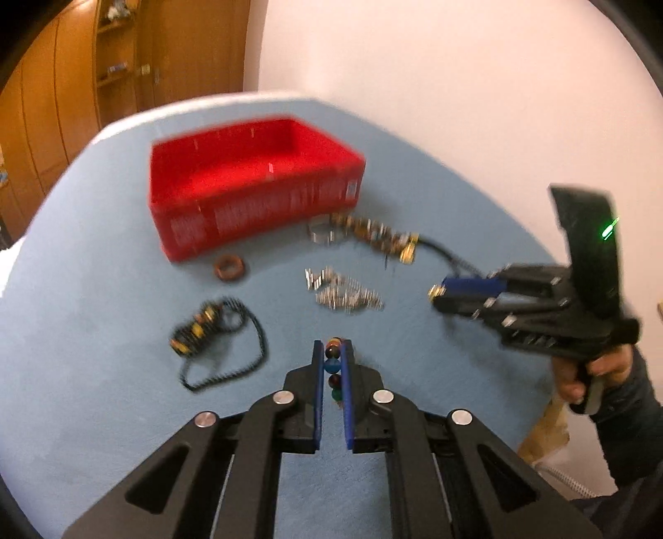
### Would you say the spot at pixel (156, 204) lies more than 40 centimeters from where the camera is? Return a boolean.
false

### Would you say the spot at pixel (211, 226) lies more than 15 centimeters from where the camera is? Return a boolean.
true

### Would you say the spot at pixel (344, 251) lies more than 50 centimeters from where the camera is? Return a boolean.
false

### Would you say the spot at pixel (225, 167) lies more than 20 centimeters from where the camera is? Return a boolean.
true

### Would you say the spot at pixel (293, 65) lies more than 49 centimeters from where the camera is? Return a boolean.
true

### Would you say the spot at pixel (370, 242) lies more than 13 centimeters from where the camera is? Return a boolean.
true

